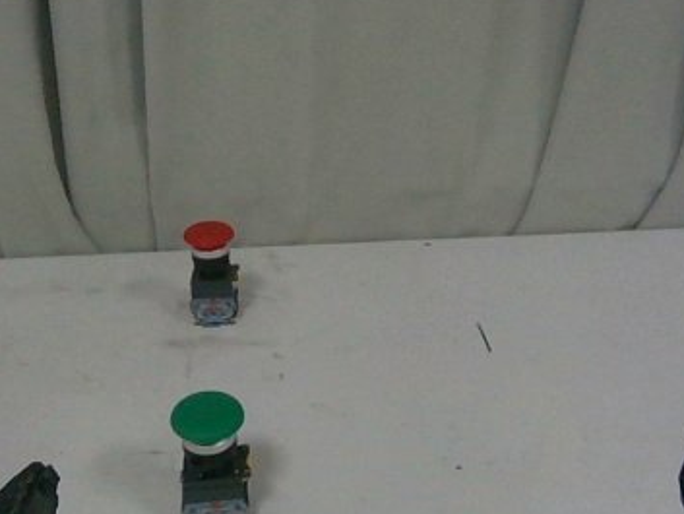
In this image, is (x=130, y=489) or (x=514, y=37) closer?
(x=130, y=489)

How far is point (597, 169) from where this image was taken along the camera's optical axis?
2.321ft

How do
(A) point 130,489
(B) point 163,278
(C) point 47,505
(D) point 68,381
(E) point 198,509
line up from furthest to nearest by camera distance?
(B) point 163,278
(D) point 68,381
(A) point 130,489
(E) point 198,509
(C) point 47,505

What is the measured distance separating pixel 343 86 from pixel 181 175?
158mm

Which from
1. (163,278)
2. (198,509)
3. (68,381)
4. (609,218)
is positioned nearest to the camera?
(198,509)

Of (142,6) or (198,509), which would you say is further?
(142,6)

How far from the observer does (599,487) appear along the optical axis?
1.519ft

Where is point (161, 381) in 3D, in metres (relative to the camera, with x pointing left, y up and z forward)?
(0.129, -0.089, 0.542)

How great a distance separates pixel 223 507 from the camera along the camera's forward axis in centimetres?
40.8

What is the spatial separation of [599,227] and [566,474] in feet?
1.104

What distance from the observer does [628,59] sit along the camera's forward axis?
0.649 meters

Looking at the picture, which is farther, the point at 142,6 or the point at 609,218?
the point at 609,218

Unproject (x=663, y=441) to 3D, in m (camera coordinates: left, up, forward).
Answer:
(-0.204, -0.118, 0.502)

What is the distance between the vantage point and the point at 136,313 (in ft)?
2.029

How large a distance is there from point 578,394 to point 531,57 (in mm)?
279

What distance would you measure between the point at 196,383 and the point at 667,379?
0.333 metres

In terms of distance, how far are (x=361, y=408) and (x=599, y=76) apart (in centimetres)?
34.4

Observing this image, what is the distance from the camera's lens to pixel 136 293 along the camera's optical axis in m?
0.646

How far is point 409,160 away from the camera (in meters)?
0.684

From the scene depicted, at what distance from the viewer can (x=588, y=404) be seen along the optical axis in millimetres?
531

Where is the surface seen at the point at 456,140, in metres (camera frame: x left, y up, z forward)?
(-0.097, 0.099, 0.677)

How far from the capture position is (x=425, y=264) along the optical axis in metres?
0.696

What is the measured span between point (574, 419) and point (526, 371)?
0.184ft
